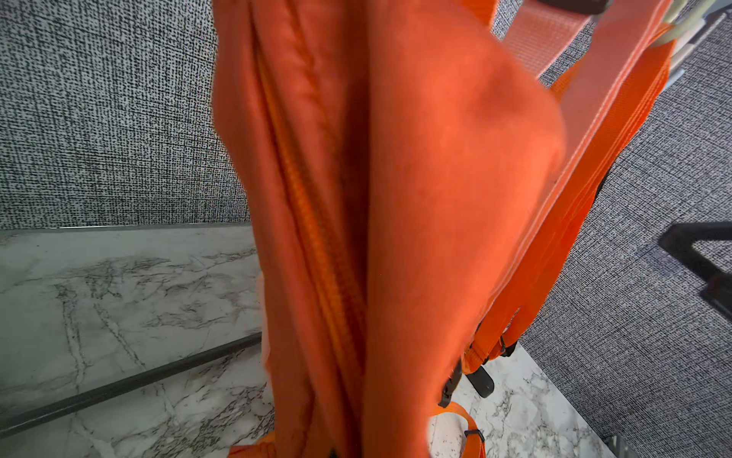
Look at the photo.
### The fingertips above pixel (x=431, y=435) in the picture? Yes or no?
yes

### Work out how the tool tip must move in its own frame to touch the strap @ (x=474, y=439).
right: 15.0 cm; down: 34.6 cm; forward: 15.0 cm

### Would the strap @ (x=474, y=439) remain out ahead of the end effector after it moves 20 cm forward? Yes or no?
no

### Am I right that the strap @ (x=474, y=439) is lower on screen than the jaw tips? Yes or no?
yes

